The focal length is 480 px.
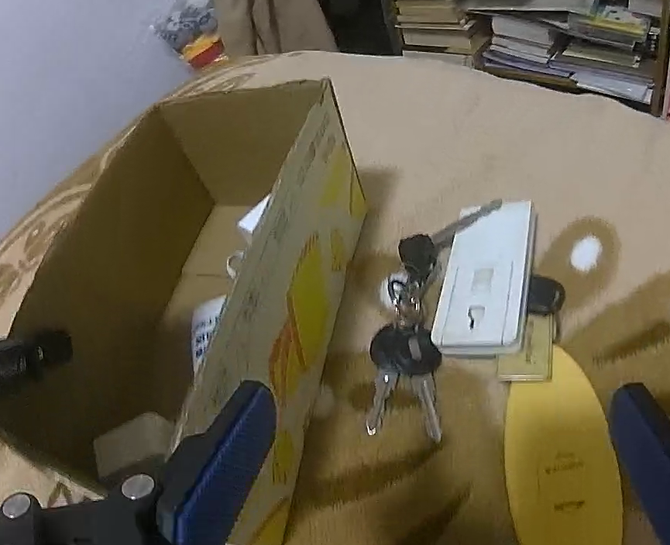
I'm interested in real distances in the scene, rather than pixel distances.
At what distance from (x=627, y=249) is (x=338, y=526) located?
23.2 centimetres

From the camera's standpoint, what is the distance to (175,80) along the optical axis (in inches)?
50.62

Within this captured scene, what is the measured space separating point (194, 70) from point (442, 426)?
1.319m

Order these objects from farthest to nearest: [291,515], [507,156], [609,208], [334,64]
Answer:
[334,64], [507,156], [609,208], [291,515]

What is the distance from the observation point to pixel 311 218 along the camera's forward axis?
0.824 ft

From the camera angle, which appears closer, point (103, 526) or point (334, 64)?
point (103, 526)

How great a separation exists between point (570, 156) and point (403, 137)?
13.9 cm

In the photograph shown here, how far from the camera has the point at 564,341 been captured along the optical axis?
23.3cm

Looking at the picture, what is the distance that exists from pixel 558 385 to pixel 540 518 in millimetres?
70

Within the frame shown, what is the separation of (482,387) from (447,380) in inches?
0.76

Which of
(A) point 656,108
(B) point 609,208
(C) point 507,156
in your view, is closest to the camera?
(B) point 609,208

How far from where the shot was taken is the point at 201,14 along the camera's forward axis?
3.733ft

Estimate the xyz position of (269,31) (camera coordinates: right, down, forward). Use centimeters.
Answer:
(-20.1, -62.7, 115.0)

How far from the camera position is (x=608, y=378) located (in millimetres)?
211

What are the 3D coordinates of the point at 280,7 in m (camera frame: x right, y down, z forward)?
(-0.174, -0.678, 1.107)

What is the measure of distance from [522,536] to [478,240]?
0.169m

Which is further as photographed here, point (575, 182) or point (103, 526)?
point (575, 182)

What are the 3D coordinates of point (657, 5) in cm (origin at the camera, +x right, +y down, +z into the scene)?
(62.8, -55.7, 70.0)

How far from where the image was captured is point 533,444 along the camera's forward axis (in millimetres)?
203

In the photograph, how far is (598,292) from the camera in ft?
0.798

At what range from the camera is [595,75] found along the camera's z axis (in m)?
0.884

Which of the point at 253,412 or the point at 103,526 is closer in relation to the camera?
the point at 103,526

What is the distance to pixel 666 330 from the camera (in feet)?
0.695
